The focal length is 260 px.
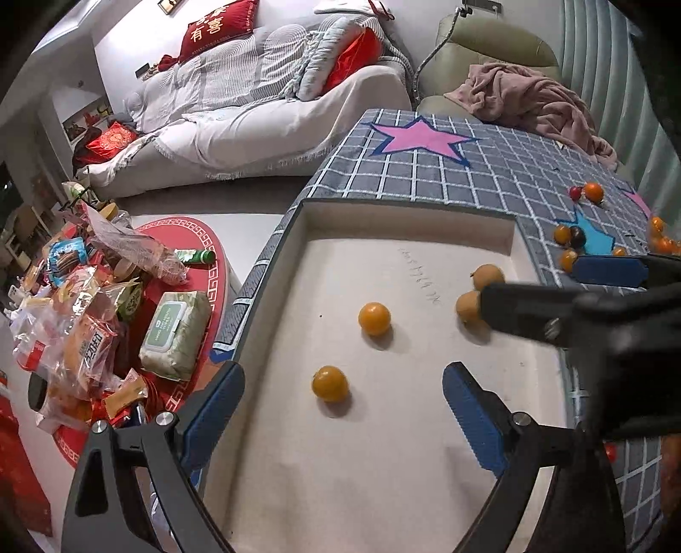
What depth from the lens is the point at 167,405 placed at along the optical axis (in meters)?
0.336

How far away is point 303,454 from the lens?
0.446 ft

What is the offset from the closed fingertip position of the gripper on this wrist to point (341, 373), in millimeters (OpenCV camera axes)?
(-1, 14, 20)

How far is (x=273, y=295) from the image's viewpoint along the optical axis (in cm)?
18.7

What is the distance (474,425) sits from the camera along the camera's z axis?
76 mm

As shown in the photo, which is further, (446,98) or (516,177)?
(446,98)

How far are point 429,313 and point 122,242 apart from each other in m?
0.502

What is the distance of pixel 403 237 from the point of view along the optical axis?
0.769 feet

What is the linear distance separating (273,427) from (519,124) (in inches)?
44.62

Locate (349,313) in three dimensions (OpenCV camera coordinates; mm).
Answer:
(4, 16, 193)

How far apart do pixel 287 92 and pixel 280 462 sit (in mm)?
1307

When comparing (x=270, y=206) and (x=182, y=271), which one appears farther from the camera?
(x=270, y=206)

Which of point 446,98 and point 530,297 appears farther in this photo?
point 446,98

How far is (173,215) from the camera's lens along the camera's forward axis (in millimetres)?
1329

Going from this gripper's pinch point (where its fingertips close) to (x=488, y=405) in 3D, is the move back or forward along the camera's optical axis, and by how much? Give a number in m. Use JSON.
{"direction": "back", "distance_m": 0.056}

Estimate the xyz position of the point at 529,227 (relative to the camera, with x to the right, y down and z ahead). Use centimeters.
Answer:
(21.2, -7.3, 23.9)

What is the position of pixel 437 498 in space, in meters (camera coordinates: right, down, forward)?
(0.055, 0.122, 0.111)

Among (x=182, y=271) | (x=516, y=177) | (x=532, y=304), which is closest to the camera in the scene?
(x=532, y=304)

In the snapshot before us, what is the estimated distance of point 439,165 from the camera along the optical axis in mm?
325

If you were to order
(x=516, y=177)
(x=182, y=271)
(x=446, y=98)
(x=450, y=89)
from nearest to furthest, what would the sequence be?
(x=516, y=177)
(x=182, y=271)
(x=446, y=98)
(x=450, y=89)

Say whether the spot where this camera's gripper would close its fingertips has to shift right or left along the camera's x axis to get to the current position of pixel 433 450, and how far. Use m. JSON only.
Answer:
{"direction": "right", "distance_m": 0.054}

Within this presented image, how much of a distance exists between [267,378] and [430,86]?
1.535m

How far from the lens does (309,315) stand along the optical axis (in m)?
0.195

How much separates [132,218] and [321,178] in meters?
1.986

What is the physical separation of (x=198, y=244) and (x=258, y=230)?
22.87 inches

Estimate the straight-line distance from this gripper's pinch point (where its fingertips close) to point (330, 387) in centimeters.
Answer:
2.5

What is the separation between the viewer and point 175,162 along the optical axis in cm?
108.9
